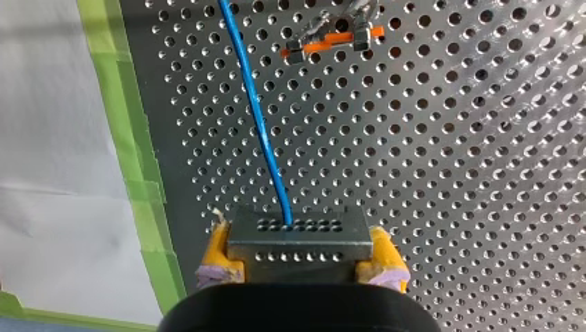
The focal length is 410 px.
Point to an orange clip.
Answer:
(332, 39)

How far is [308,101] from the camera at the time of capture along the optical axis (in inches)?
13.34

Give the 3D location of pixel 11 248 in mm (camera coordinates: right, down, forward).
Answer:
(-374, 93, 551)

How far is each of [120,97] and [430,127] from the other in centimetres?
27.1

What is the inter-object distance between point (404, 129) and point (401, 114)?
1.3 cm

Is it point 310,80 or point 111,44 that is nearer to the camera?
point 310,80

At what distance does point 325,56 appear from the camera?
318 millimetres

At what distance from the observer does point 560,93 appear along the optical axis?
292mm

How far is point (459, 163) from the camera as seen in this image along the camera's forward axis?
337 mm

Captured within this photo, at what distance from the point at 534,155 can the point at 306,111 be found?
0.178 m

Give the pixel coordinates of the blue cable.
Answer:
(259, 125)

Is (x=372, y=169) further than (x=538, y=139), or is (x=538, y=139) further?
(x=372, y=169)

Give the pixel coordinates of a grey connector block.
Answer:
(297,240)

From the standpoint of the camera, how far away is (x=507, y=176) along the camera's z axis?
0.329 metres

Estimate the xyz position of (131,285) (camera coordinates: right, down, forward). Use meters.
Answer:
(-0.198, 0.131, 0.508)

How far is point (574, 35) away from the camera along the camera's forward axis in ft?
0.898

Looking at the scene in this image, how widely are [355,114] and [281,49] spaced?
78mm

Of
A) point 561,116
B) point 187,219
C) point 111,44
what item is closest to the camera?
point 561,116

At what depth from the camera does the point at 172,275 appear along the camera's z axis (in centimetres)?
48.0

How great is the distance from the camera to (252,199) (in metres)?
0.401
